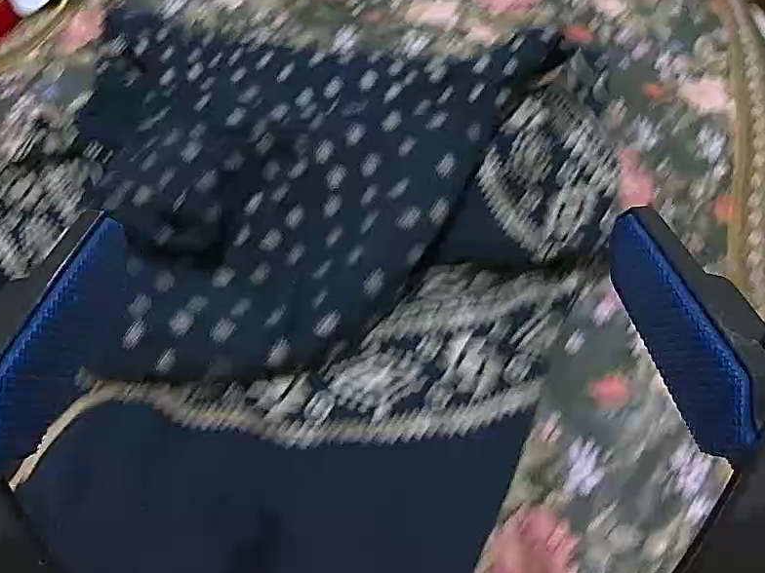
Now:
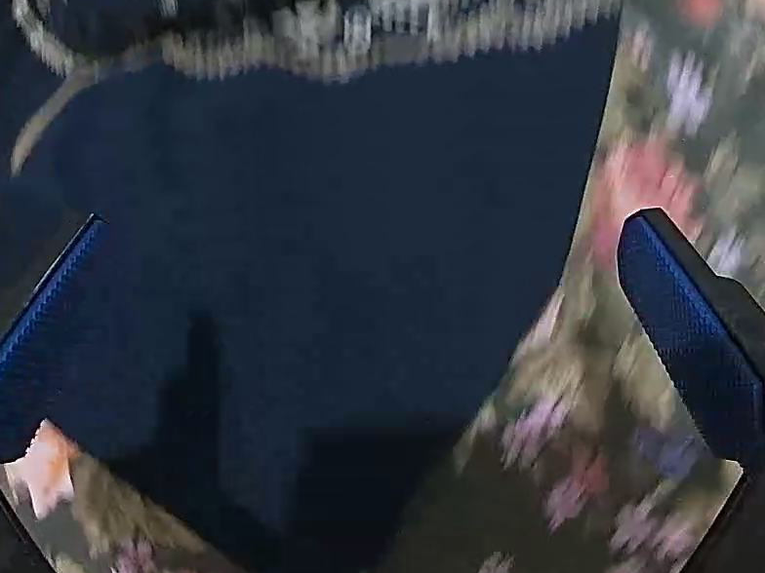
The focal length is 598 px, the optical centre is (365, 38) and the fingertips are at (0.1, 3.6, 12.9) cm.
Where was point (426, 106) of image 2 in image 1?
[368, 487]
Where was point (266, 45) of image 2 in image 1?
[243, 415]
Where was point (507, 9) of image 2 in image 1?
[442, 403]
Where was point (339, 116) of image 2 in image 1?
[299, 485]
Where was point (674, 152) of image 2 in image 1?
[563, 517]
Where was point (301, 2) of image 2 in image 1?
[275, 377]
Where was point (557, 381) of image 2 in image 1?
out of view
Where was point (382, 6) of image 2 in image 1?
[341, 389]
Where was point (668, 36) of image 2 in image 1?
[575, 424]
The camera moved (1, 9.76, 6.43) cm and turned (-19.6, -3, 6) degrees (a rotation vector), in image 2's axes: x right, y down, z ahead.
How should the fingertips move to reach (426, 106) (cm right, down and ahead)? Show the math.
In image 1: (368, 487)
Lens distortion: too large to triangulate
Estimated depth ≈ 22.8 cm
Right of the camera = (x - centre x) × depth / focal length = (426 - 365) × 22.8 / 598 = 2.3 cm
Down from the camera = (y - centre y) × depth / focal length = (106 - 38) × 22.8 / 598 = 2.6 cm
Offset = (right, down, depth) - fingertips = (2.3, 2.6, 22.8) - (0.1, 3.6, 12.9) = (2.2, -1.0, 9.9) cm
Would closing now pinch that exact spot? no
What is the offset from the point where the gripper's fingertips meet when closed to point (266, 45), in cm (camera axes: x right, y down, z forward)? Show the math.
In image 1: (243, 415)
Lens distortion: too large to triangulate
Estimated depth ≈ 25.8 cm
Right of the camera = (x - centre x) × depth / focal length = (266 - 365) × 25.8 / 598 = -4.3 cm
Down from the camera = (y - centre y) × depth / focal length = (45 - 38) × 25.8 / 598 = 0.3 cm
Offset = (right, down, depth) - fingertips = (-4.3, 0.3, 25.8) - (0.1, 3.6, 12.9) = (-4.4, -3.3, 12.9) cm
Would closing now pinch that exact spot? no
